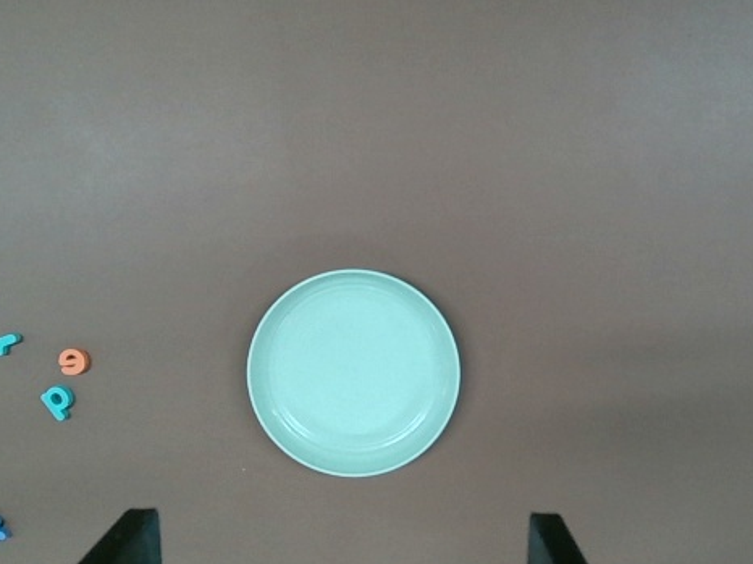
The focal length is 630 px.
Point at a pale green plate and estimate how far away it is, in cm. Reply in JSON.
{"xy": [354, 374], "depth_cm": 60.1}
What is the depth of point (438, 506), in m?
0.624
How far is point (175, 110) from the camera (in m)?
0.576
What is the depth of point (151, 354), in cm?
60.8
